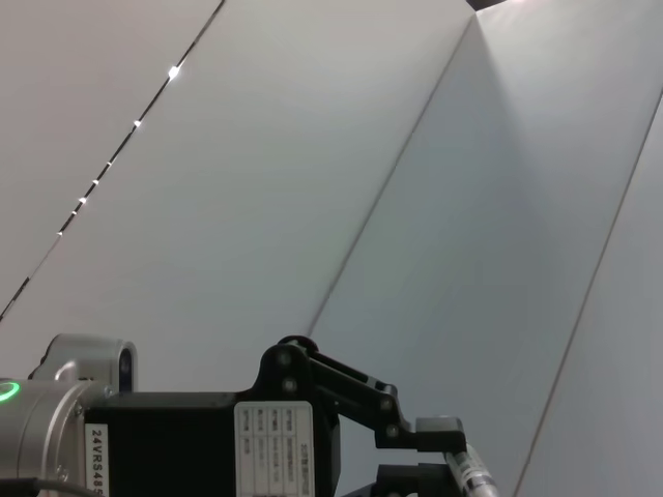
What's the camera depth reading for the point at (285, 295) in centimeters? No need to be exact. Leave out the unit.
89
what is distance of the point at (96, 174) to the camera
I need it in centimeters. No need to be exact. Leave out the unit.
78
Hey, which is nearer the camera, the point at (347, 89) or the point at (507, 415)?
point at (507, 415)
What's the camera depth reading for the point at (291, 129) in centimeters? No need to be exact. Leave out the unit.
91
how far is the point at (268, 105) from the point at (251, 215) in real life
I need it in centimeters. No need to be exact. Leave out the unit.
16
